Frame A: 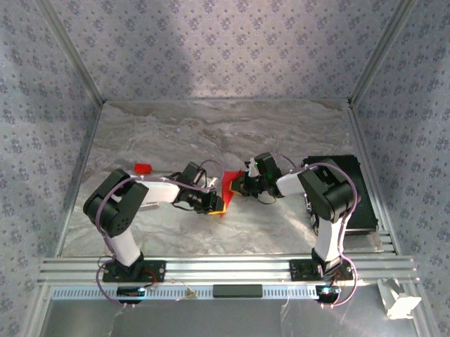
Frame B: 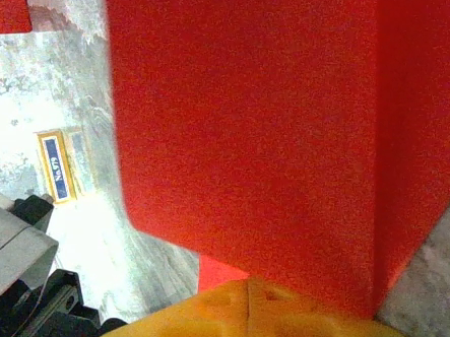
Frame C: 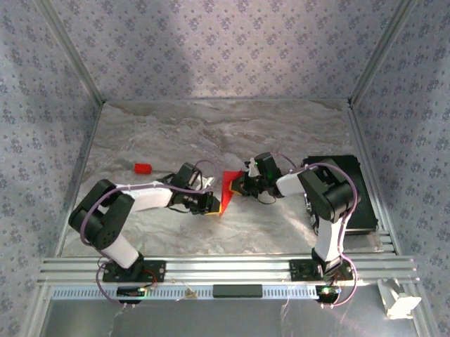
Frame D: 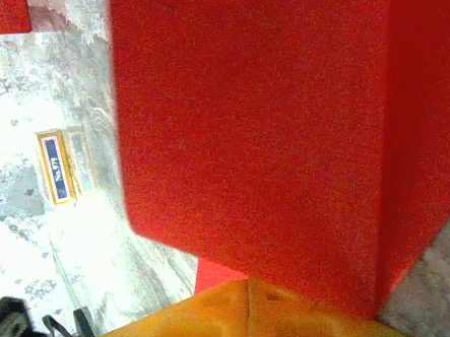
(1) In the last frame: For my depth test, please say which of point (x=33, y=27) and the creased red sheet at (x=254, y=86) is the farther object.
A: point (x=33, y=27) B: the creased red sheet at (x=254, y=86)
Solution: A
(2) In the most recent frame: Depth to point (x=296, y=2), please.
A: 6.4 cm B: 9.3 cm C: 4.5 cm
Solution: A
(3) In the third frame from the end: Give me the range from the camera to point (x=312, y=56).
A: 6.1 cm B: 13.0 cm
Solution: A
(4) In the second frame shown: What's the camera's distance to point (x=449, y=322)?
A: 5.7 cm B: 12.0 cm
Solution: A
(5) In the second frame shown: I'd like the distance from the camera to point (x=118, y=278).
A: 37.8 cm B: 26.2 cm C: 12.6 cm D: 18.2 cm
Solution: B
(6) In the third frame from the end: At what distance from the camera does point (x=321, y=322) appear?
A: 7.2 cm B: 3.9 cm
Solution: A
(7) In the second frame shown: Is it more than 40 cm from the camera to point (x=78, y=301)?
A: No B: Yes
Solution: A
